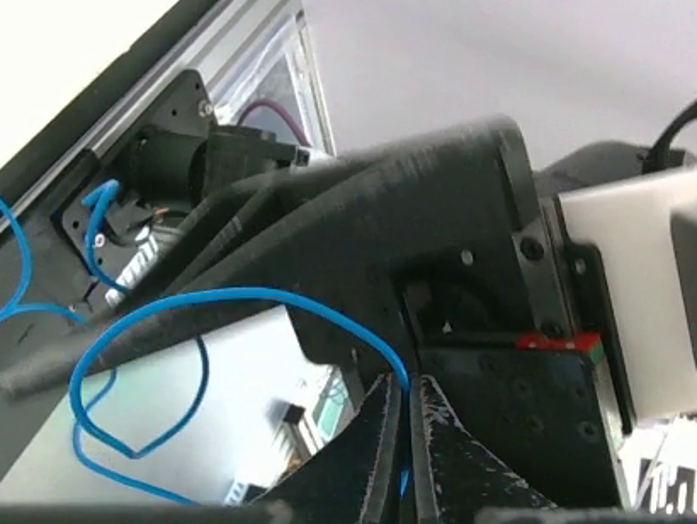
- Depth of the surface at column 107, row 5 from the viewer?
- Around 52.0 cm.
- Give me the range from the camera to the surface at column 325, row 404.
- Close to 102.3 cm.
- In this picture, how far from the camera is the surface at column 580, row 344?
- I'd say 15.0 cm.
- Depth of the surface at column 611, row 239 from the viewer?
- The camera is 15.1 cm from the surface at column 611, row 239.
